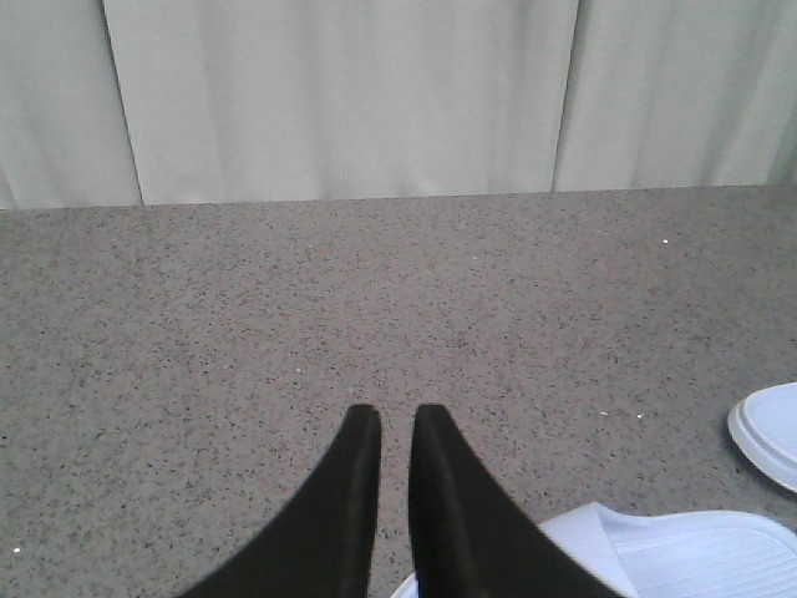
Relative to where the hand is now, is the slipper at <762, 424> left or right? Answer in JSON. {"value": "right"}
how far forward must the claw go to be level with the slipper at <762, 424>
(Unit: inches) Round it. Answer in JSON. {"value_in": 9}
